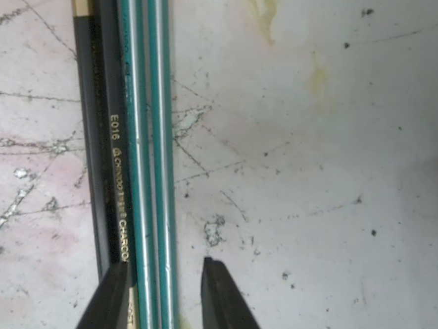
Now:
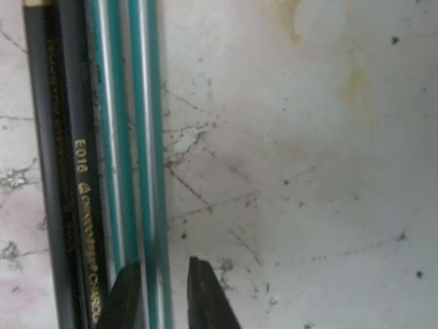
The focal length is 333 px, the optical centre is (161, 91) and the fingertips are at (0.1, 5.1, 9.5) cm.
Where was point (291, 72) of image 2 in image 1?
[268, 68]
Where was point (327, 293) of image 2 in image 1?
[300, 246]
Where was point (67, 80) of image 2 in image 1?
[103, 70]
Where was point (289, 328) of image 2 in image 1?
[270, 275]
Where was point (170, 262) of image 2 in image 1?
[176, 216]
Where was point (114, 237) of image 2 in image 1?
[136, 192]
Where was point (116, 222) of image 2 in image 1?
[137, 181]
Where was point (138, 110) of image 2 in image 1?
[154, 95]
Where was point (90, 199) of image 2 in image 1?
[121, 160]
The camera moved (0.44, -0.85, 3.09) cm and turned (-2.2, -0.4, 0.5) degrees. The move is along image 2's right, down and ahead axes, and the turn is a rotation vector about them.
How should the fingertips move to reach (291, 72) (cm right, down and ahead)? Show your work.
In image 1: (268, 68)
Lens distortion: small
Corrected for the turn = (268, 68) rotated by (2.2, 0.4, -0.5) degrees = (271, 54)
Parallax in x = 271 − 291 = -20 px
Pixels from centre = 271 − 161 = 110 px
Depth = (focal length × move right − pixels from centre × move ahead) ÷ parallax = (333 × 0.44 − 110 × 3.09) ÷ (-20) = (146.52 − 339.9) ÷ (-20) = -193.38 ÷ (-20) = 9.7 cm
Right of the camera = (x − centre x) × depth ÷ focal length = (291 − 161) × 9.7 ÷ 333 = 3.8 cm
Down from the camera = (y − centre y) × depth ÷ focal length = (72 − 91) × 9.7 ÷ 333 = -0.6 cm
Offset = (right, down, depth) − fingertips = (3.8, -0.6, 9.7) − (0.1, 5.1, 9.5) = (3.7, -5.7, 0.2) cm
Between the fingers? no
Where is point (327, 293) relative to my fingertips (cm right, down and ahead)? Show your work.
In image 1: (300, 246)
Lens distortion: small
Corrected for the turn = (300, 246) rotated by (2.2, 0.4, -0.5) degrees = (302, 230)
Parallax in y = 230 − 293 = -63 px
Pixels from centre = 230 − 91 = 139 px
Depth = (focal length × move down − pixels from centre × move ahead) ÷ parallax = (333 × (-0.85) − 139 × 3.09) ÷ (-63) = (-283.05 − 429.51) ÷ (-63) = -712.56 ÷ (-63) = 11.3 cm
Right of the camera ≈ 5.6 cm
Down from the camera ≈ 6.4 cm
Offset = (right, down, depth) − fingertips = (5.6, 6.4, 11.3) − (0.1, 5.1, 9.5) = (5.5, 1.3, 1.8) cm
Between the fingers? no
